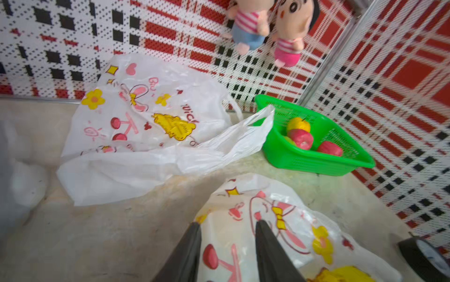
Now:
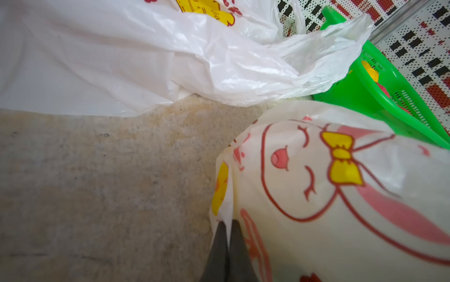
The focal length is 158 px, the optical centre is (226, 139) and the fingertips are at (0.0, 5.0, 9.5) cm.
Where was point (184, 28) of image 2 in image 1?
[165, 154]
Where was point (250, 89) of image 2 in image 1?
[200, 168]
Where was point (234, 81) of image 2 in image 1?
[191, 167]
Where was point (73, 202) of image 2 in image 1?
[116, 247]
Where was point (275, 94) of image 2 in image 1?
[215, 166]
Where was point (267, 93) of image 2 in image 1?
[210, 167]
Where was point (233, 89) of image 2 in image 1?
[192, 171]
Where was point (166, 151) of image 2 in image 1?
[162, 210]
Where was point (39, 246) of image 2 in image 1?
[104, 270]
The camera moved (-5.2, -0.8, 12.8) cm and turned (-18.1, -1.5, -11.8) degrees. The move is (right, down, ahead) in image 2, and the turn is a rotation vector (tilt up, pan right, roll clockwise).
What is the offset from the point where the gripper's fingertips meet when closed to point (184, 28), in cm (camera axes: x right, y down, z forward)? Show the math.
In image 1: (165, 154)
Lens distortion: small, but non-square pixels can throw off triangulation
Depth ≈ 8.9 cm
Right of the camera ≈ -2.4 cm
Down from the camera ≈ -5.9 cm
Offset = (right, down, depth) - fingertips = (-2.4, -5.9, 8.9) - (0.0, 5.0, 9.5) = (-2.4, -10.9, -0.6) cm
Is that point where the fingertips would close? no
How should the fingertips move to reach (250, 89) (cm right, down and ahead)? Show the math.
In image 1: (200, 168)
Lens distortion: small
Corrected for the turn = (200, 168) rotated by (18.1, 1.5, 11.8) degrees = (204, 112)
Disparity in x = 204 - 250 = -46 px
Pixels from centre = 204 - 226 = -22 px
Depth = (focal length × move right - pixels from centre × move ahead) / disparity = (158 × (-5.2) - (-22) × 12.8) / (-46) = (-821.6 - (-281.6)) / (-46) = -540 / (-46) = 11.7 cm
Right of the camera ≈ 1.7 cm
Down from the camera ≈ -3.4 cm
Offset = (right, down, depth) - fingertips = (1.7, -3.4, 11.7) - (0.0, 5.0, 9.5) = (1.7, -8.4, 2.2) cm
Is that point where the fingertips would close? no
